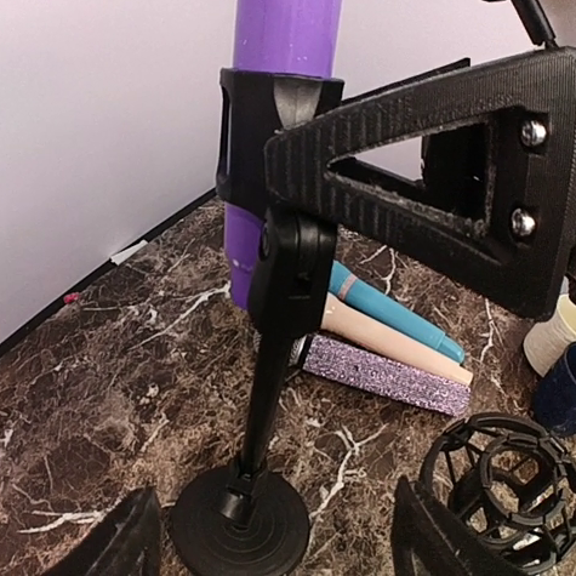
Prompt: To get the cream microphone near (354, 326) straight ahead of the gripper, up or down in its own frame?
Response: down

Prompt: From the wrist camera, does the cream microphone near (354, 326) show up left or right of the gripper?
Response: right

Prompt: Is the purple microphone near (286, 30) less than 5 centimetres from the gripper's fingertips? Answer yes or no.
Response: no

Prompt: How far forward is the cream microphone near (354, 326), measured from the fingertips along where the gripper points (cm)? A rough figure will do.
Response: ~34 centimetres

